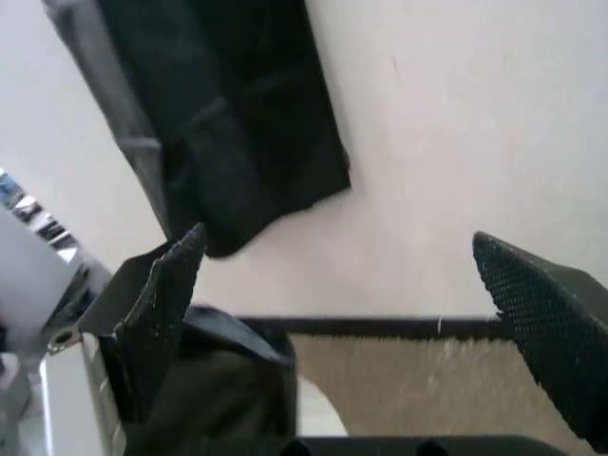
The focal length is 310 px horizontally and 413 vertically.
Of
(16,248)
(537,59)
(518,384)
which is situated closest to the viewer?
(537,59)

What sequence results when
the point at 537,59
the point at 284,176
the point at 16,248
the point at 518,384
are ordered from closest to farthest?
the point at 537,59 < the point at 284,176 < the point at 518,384 < the point at 16,248

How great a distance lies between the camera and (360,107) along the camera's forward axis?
34.9cm

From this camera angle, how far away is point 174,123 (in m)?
0.322

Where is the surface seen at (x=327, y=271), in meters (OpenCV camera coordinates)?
(0.049, 0.058, 0.566)

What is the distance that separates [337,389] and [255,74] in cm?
50.4

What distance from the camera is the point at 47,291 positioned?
3.745ft

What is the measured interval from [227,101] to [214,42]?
0.046 meters

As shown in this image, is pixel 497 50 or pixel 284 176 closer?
pixel 497 50

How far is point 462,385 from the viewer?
54.3 cm

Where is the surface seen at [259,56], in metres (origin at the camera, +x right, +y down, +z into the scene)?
(-0.040, -0.128, 0.302)

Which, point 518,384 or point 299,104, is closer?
point 299,104

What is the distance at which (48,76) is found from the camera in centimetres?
44.4

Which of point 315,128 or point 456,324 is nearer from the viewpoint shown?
point 315,128

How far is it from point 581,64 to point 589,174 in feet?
0.349

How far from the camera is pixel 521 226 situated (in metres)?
0.388

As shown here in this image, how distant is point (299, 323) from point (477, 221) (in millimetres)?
431

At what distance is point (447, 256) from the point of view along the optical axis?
1.507ft

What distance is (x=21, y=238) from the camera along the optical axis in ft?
3.500

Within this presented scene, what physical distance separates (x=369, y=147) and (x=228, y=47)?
18.3cm

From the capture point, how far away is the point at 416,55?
0.298 meters

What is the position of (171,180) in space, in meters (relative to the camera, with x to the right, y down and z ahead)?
(-0.148, -0.041, 0.350)

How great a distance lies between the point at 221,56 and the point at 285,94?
0.226ft
